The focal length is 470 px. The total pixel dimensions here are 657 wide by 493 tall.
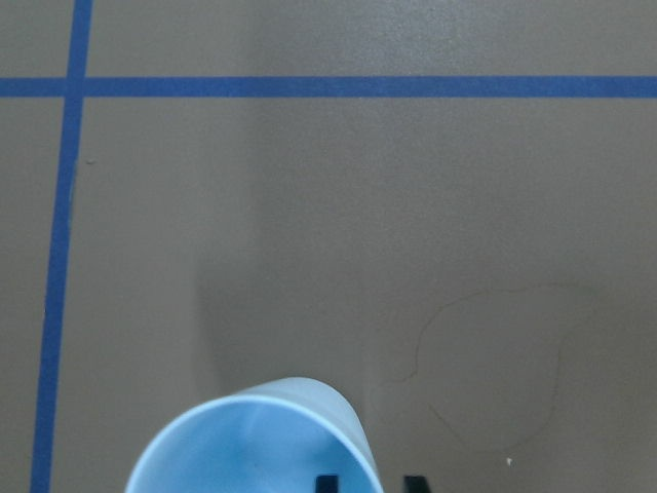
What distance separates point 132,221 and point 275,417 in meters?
0.114

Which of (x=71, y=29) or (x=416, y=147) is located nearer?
(x=416, y=147)

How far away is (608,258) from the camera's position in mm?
206

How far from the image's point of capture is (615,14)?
214mm

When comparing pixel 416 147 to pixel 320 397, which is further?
pixel 416 147

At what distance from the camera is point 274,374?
216 millimetres

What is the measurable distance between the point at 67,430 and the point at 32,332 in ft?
0.164

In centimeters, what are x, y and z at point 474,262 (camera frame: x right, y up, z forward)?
(6.5, -0.8, 21.1)

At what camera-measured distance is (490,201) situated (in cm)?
21.3

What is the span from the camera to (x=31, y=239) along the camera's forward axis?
23.2 cm

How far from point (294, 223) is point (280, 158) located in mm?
32

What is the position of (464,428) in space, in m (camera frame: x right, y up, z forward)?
(0.059, -0.080, 0.207)

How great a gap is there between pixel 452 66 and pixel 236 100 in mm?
103

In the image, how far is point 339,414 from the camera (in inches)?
6.88

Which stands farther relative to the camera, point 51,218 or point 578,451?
point 51,218

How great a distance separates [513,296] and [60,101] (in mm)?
238

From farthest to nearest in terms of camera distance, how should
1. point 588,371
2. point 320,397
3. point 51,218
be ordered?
point 51,218 → point 588,371 → point 320,397

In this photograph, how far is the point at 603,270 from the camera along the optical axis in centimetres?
20.6

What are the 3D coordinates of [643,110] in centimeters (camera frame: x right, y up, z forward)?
(14.0, 6.0, 21.0)

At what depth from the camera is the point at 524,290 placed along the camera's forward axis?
209mm

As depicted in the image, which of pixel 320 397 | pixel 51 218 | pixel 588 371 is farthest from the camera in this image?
pixel 51 218

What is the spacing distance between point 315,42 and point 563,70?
11.5 cm

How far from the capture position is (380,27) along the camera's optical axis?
22.4 centimetres
